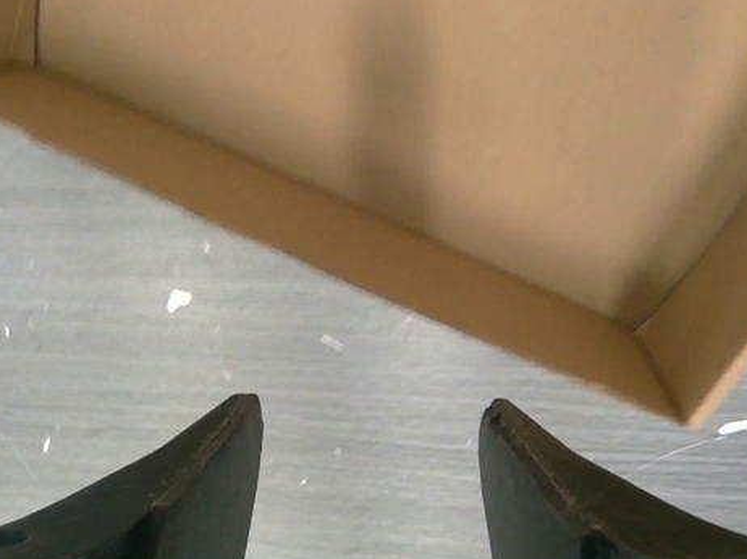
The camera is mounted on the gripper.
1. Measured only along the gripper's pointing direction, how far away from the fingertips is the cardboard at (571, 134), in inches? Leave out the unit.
4.7
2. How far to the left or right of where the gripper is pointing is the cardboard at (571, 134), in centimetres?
right: 6.9
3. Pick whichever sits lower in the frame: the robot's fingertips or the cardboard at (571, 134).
the robot's fingertips
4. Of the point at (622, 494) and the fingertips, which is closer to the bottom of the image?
the point at (622, 494)
